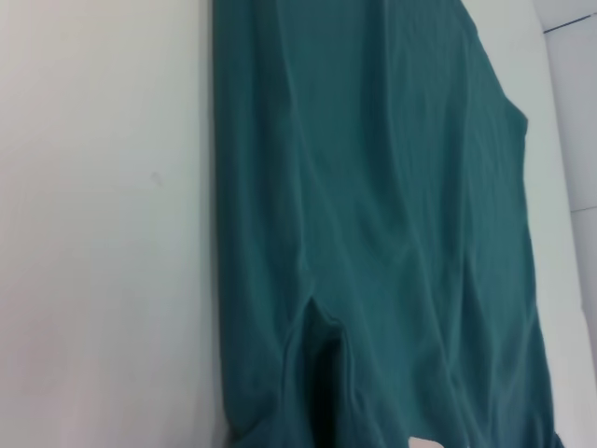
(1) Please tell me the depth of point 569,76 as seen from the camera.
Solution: 40.6 inches.
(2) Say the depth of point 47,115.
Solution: 6.0 inches.
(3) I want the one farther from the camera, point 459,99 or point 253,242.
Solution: Point 459,99.
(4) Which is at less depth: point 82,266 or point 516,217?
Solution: Point 82,266.
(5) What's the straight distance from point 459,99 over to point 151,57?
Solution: 14.0 inches.
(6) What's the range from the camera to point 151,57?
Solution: 7.5 inches.
